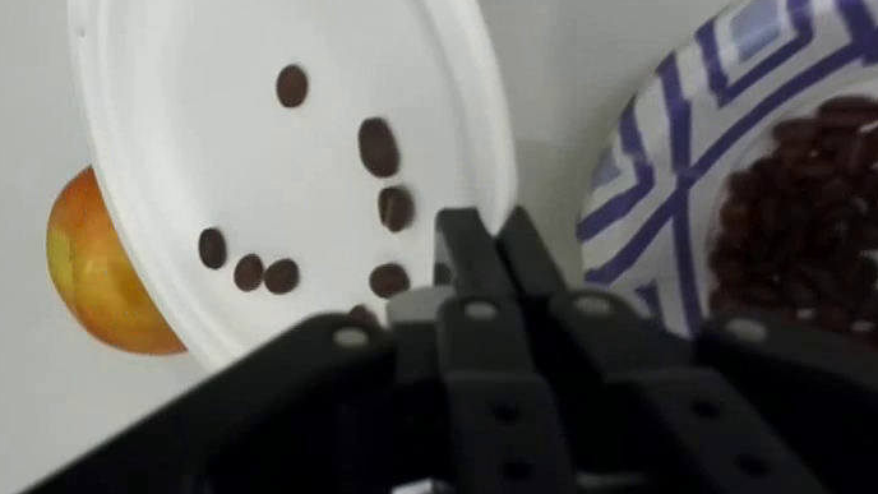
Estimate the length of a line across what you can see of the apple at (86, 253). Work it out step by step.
Actual span ≈ 6.3 cm
Edge pixels: (57, 197), (138, 353)
Span in the image = √((138 − 57)² + (353 − 197)²) = 176 px
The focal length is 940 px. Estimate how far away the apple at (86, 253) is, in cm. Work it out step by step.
Distance = focal length × actual span / span in the image = 940 × 6.3 / 176 = 33.6 cm
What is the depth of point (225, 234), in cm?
23.6
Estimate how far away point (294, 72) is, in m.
0.208
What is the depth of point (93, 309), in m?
0.318
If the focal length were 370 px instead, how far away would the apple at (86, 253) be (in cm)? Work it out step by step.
Distance = focal length × actual span / span in the image = 370 × 6.3 / 176 = 13.2 cm
